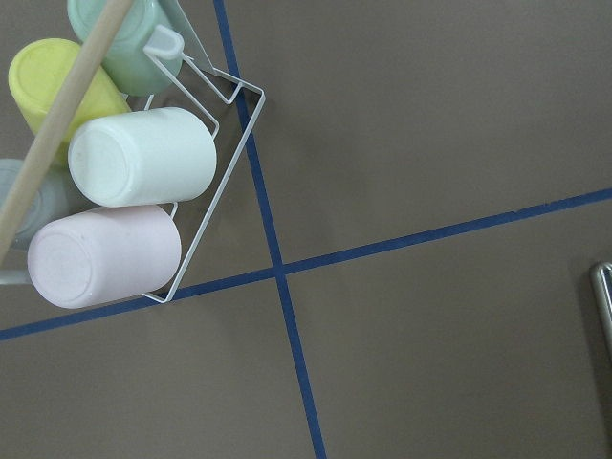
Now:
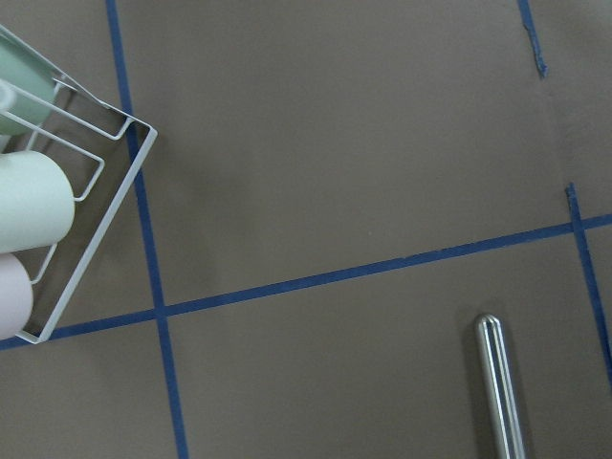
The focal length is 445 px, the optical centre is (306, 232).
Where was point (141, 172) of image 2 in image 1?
[252, 135]
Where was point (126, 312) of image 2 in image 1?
[245, 271]
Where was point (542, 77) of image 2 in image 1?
out of view
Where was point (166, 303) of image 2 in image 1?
[284, 261]
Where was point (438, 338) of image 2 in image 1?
[553, 287]
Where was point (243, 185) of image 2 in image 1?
[354, 144]
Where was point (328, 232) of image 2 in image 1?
[440, 188]
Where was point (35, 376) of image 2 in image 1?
[160, 336]
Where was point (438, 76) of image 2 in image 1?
[541, 31]
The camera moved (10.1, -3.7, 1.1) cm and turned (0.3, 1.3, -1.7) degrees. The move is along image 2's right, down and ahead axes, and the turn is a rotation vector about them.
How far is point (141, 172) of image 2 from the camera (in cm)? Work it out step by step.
Match in image 1: (252, 135)
Lens distortion: small
Corrected for the turn = (252, 135) rotated by (-0.3, -1.3, 1.7) degrees = (245, 135)
Disparity in x = 245 - 141 = 104 px
Pixels from centre = 245 - 306 = -61 px
Depth = (focal length × move right - pixels from centre × move ahead) / disparity = (445 × 10.1 - (-61) × 1.1) / 104 = (4494.5 - (-67.1)) / 104 = 4561.6 / 104 = 43.9 cm
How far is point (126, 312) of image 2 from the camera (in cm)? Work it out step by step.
Match in image 1: (245, 271)
Lens distortion: small
Corrected for the turn = (245, 271) rotated by (-0.3, -1.3, 1.7) degrees = (233, 272)
Disparity in x = 233 - 126 = 107 px
Pixels from centre = 233 - 306 = -73 px
Depth = (focal length × move right - pixels from centre × move ahead) / disparity = (445 × 10.1 - (-73) × 1.1) / 107 = (4494.5 - (-80.3)) / 107 = 4574.8 / 107 = 42.8 cm
